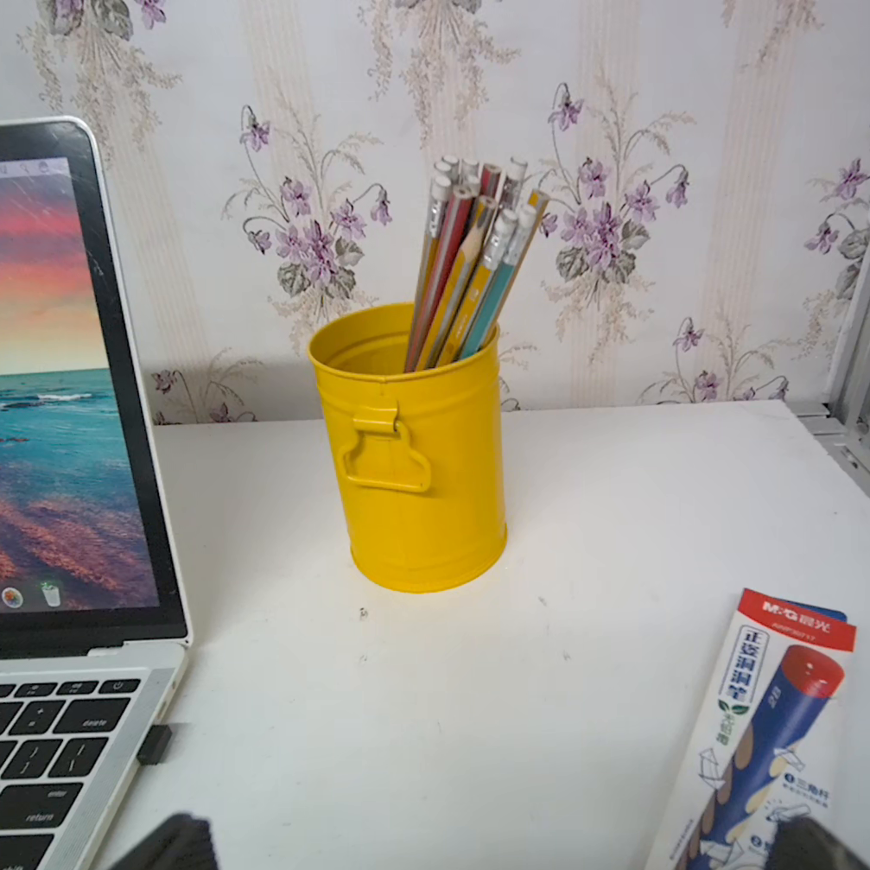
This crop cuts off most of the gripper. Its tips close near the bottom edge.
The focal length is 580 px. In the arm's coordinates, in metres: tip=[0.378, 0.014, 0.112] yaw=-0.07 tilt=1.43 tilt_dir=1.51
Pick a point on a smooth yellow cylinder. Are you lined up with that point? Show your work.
Smooth yellow cylinder: pixel (412, 426)
Where the gripper would land, going straight down: below the image
Gap right in the image ≈ -0.032 m
Gap up in the image ≈ 0.177 m
Image right, in the arm's axes = (cos(yaw), sin(yaw)) = (cos(-0.07), sin(-0.07)) = (0.998, -0.070)
Image up, in the arm's axes = (-sin(yaw), cos(yaw)) = (0.070, 0.998)
Move = gap right × image right + gap up × image up = -0.032 × (0.998, -0.070) + 0.177 × (0.070, 0.998) = (-0.020, 0.179) m
New position = tip + move = (0.378, 0.014) + (-0.020, 0.179) = (0.358, 0.193) m
Length of the move = √((-0.020)² + 0.179²) = 0.180 m
Lined up (within 0.02 m)? 0.180 ≥ 0.02, so no
